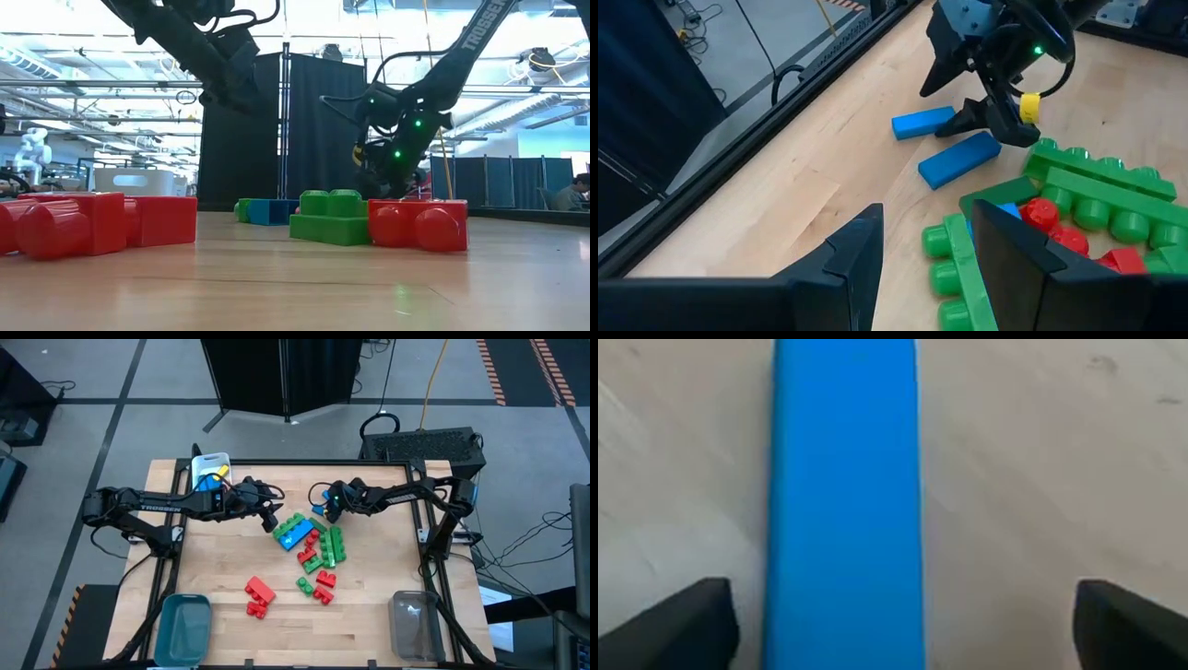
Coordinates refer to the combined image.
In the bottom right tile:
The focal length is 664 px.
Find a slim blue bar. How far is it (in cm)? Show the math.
Position in the image: (840, 553)
Opposite edges: (768, 560), (922, 560)
Apparent span = 922 − 768 = 154 px
Real span ≈ 2.3 cm
Depth = focal length × real span / apparent span = 664 × 2.3 / 154 = 9.9 cm
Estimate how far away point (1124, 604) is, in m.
0.094
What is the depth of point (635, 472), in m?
0.110
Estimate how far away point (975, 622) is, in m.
0.114
